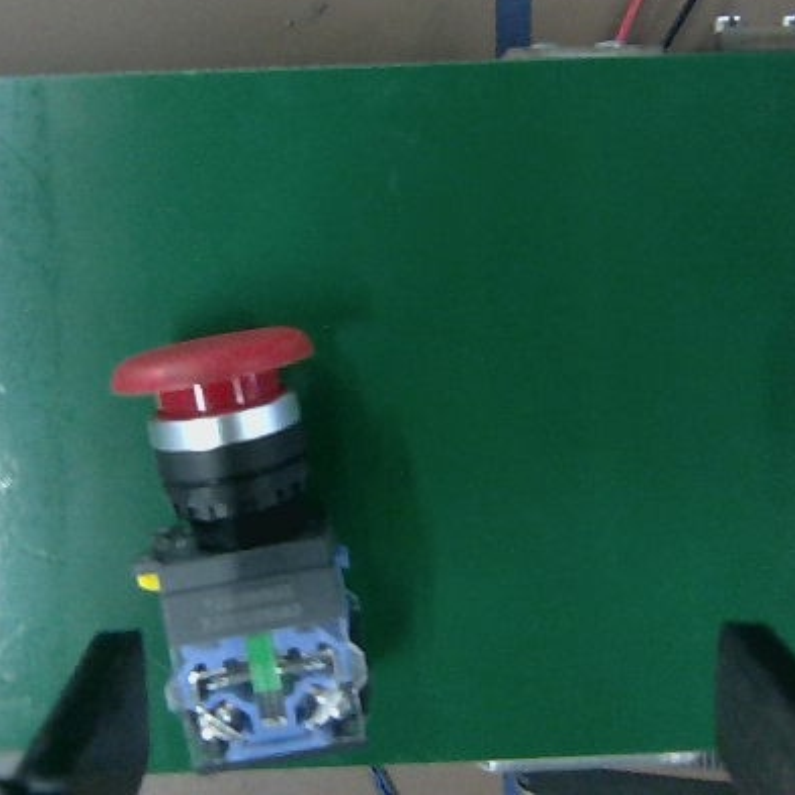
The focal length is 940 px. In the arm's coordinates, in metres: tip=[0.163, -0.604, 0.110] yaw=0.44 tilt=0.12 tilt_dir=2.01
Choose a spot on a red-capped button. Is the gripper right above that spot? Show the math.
Red-capped button: at (211, 375)
Going straight down, the gripper lands at: (412, 584)
Offset right in the picture ~ -0.040 m
Offset up in the picture ~ 0.047 m
Picture right, in the arm's axes = (cos(yaw), sin(yaw)) = (cos(0.44), sin(0.44)) = (0.905, 0.426)
Picture up, in the arm's axes = (-sin(yaw), cos(yaw)) = (-0.426, 0.905)
Move = offset right * picture right + offset up * picture up = -0.040 * (0.905, 0.426) + 0.047 * (-0.426, 0.905) = (-0.056, 0.025) m
New position = tip + move = (0.163, -0.604) + (-0.056, 0.025) = (0.107, -0.579) m
Length of the move = sqrt((-0.056)**2 + 0.025**2) = 0.061 m
Lined up (within 0.02 m)? 0.061 >= 0.02, so no
